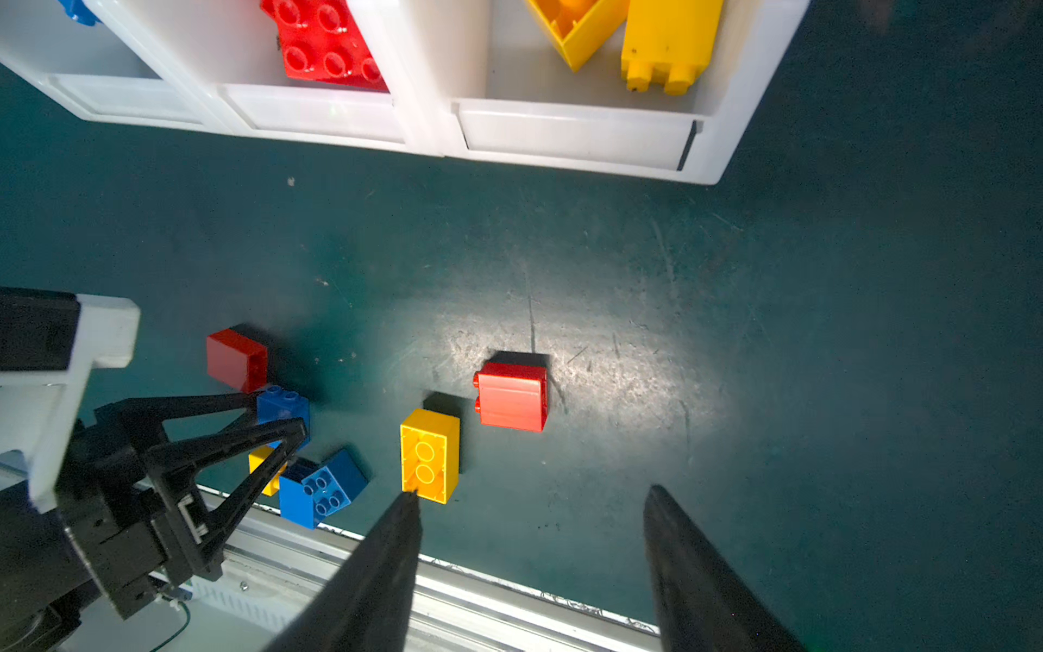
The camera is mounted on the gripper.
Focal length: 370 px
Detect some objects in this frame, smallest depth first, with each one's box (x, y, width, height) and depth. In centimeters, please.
yellow toy block: [621, 0, 101, 95]; 13.4 cm
red toy block: [260, 0, 128, 92]; 16.4 cm
white plastic bin: [89, 0, 322, 151]; 17.3 cm
white plastic bin: [371, 0, 437, 183]; 17.4 cm
red toy block: [473, 362, 75, 70]; 21.1 cm
yellow toy block: [400, 409, 60, 95]; 22.6 cm
blue toy block: [303, 450, 65, 70]; 26.3 cm
blue toy block: [279, 459, 41, 70]; 28.3 cm

